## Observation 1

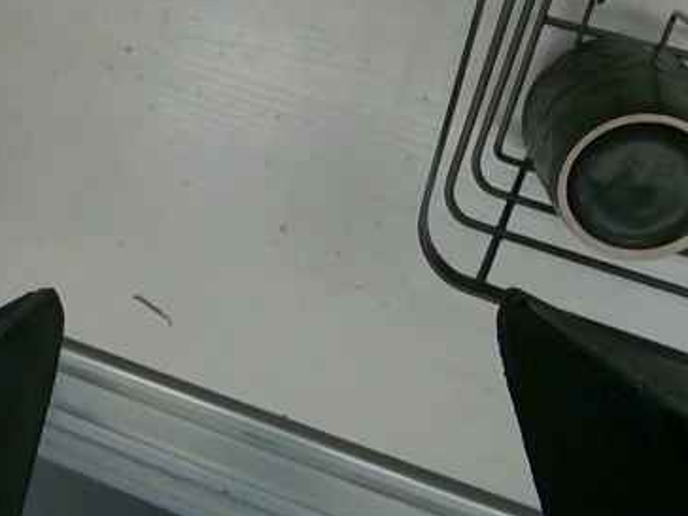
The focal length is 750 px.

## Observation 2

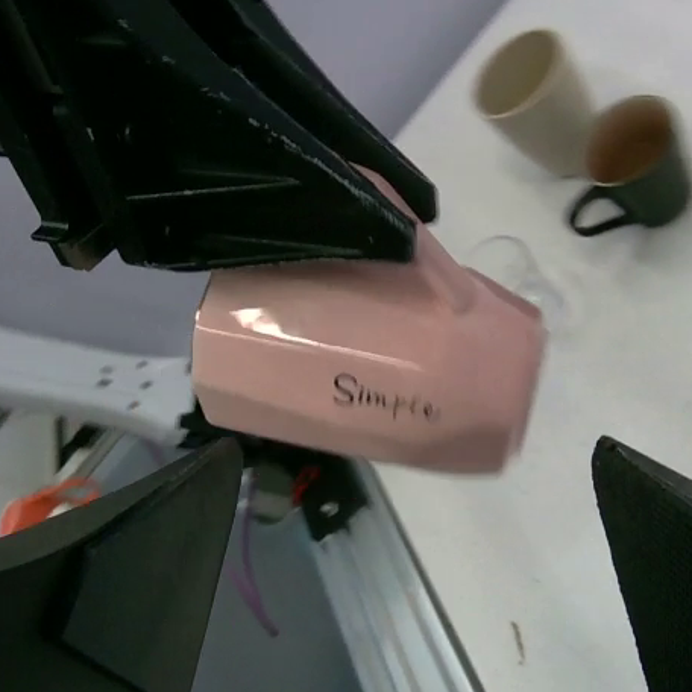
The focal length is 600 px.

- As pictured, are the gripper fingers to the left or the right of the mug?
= left
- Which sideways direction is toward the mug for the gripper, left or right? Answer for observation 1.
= right
